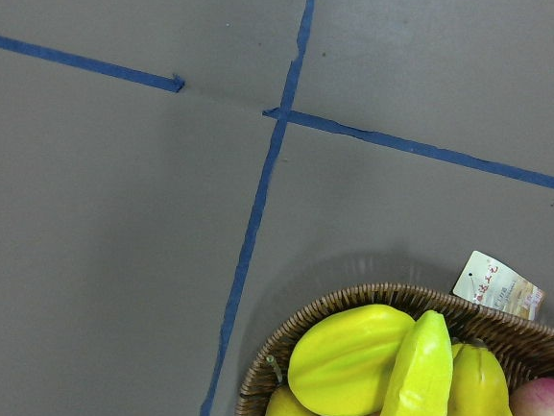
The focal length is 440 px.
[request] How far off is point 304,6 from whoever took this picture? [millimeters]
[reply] Maybe 372mm.
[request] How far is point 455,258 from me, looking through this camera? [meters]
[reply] It's 0.369m away.
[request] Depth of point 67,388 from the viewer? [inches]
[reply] Close to 14.8in.
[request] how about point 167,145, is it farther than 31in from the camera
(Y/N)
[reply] N
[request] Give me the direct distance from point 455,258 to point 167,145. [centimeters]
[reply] About 26.0cm apart.
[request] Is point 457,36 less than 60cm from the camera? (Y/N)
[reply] Y
